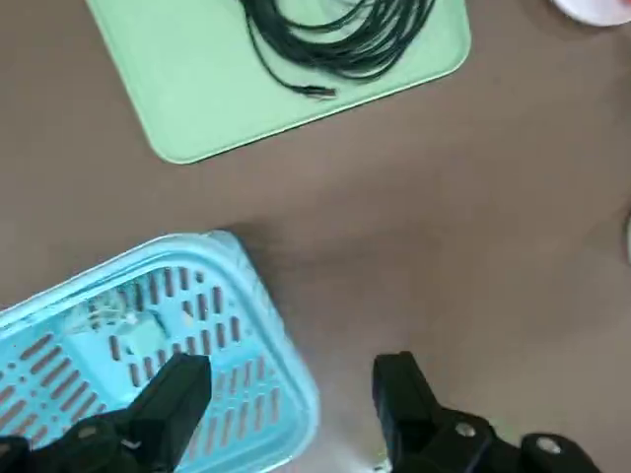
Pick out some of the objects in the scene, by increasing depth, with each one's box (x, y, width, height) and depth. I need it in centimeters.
- black coiled cable: [241, 0, 194, 98]; 41.5 cm
- green tray: [88, 0, 382, 164]; 42.0 cm
- blue plastic basket: [0, 232, 319, 241]; 46.5 cm

